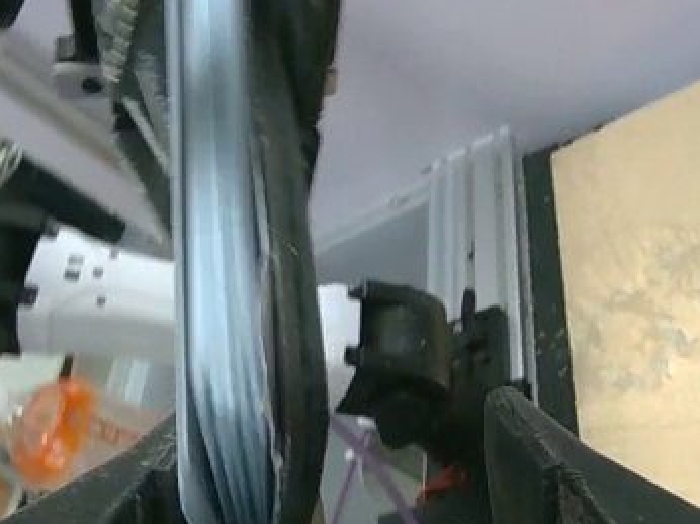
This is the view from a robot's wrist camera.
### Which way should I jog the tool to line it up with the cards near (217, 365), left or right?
Hmm, left.

